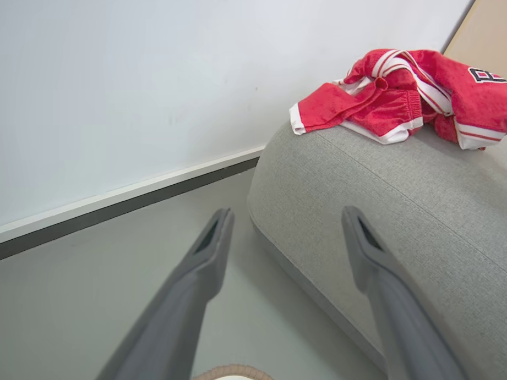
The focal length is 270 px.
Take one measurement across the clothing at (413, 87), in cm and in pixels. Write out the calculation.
Physical span ≈ 13.1 cm
Opposite edges: (411, 135), (416, 50)
Span in the image = √((416 − 411)² + (135 − 50)²) = 85 px
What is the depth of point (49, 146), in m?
0.390
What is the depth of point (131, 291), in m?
0.463
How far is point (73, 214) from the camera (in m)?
0.475
